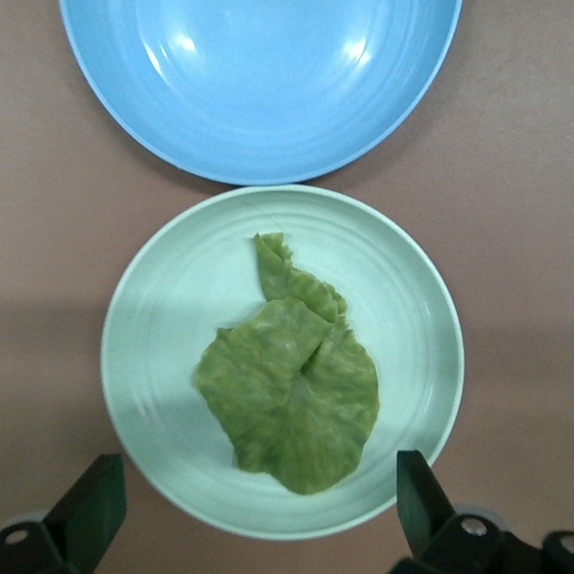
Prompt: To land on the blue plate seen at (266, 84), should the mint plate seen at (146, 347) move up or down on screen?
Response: Up

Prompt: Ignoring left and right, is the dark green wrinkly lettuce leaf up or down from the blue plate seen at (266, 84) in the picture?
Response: Down

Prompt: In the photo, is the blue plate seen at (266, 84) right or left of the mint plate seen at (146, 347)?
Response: Right

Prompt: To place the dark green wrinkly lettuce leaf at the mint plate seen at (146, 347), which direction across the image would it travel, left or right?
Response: Left

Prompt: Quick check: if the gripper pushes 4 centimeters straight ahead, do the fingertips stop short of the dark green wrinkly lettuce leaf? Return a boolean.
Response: True

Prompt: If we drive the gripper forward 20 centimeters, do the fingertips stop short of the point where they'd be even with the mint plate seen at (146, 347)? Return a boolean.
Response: False

